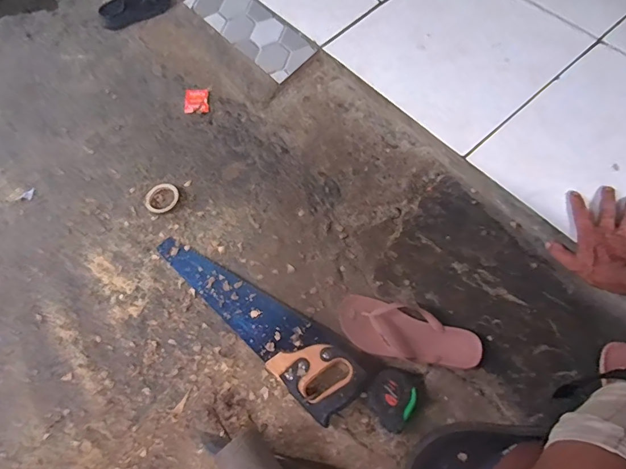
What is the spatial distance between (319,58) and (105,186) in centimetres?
54.4

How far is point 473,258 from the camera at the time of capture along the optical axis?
0.696 meters

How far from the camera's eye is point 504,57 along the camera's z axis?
0.819 meters

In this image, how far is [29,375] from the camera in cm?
71.0

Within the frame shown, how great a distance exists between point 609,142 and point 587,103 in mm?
92

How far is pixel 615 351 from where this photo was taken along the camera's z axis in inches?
23.73

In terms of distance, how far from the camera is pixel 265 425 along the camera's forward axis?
2.132ft

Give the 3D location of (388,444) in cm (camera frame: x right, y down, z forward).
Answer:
(11.6, 32.4, 61.5)

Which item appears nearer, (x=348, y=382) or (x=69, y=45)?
(x=348, y=382)

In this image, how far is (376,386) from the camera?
0.630 m

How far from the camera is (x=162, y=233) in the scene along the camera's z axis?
2.634 ft

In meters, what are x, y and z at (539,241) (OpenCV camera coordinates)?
(0.393, 0.012, 0.693)

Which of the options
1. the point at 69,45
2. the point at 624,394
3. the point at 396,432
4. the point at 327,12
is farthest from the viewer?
the point at 69,45

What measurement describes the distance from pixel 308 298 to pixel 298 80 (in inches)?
19.31

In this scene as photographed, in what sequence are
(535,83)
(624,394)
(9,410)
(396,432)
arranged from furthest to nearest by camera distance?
(535,83) > (9,410) > (396,432) > (624,394)

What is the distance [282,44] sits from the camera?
89.7 centimetres

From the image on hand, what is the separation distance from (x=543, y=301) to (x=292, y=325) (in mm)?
417

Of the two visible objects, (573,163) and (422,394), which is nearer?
(422,394)

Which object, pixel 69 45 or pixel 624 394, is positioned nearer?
pixel 624 394

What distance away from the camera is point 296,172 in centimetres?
81.7

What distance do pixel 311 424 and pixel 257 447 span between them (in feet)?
0.346

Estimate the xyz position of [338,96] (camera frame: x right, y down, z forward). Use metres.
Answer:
(0.054, -0.297, 0.856)

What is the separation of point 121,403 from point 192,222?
348 mm
